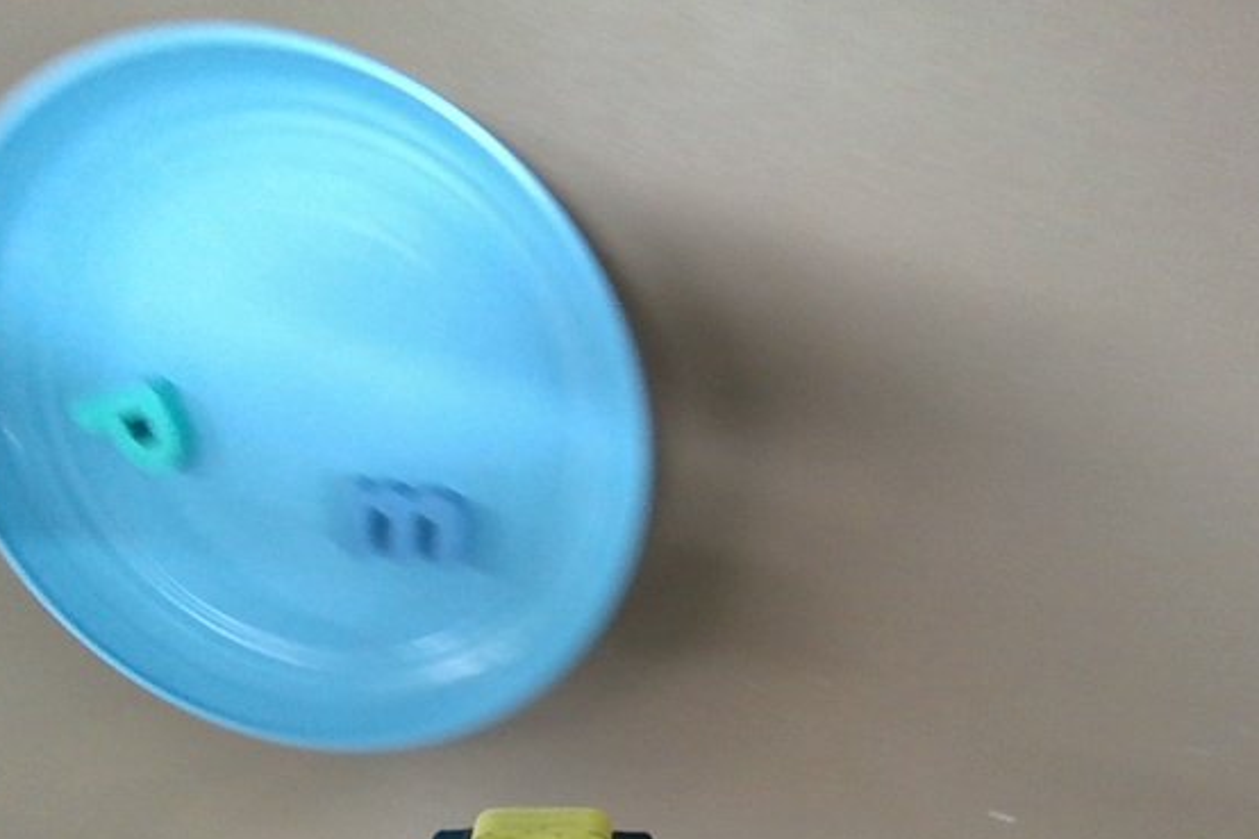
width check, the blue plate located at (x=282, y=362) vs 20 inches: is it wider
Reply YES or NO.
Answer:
NO
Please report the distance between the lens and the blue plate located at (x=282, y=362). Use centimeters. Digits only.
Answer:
24.7
